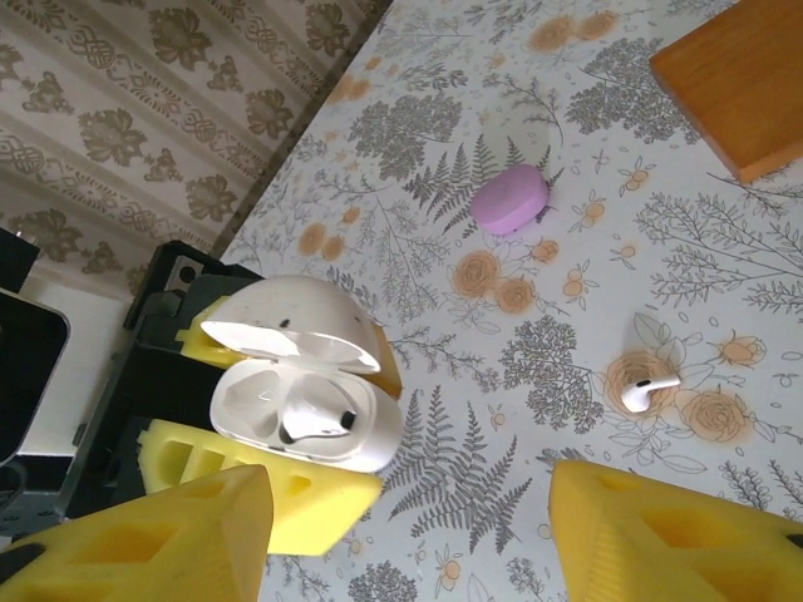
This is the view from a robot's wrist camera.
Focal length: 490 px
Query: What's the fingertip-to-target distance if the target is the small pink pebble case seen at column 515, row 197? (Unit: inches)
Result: 12 inches
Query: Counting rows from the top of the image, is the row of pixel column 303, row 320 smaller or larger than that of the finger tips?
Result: smaller
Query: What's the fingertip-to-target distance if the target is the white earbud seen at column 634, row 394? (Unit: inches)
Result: 9 inches
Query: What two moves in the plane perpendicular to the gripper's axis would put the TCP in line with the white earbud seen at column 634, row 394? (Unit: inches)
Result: right 5 inches / down 4 inches
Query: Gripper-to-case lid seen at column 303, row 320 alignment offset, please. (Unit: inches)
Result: left 1 inch, up 1 inch
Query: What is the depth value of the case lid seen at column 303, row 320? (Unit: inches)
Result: 4 inches
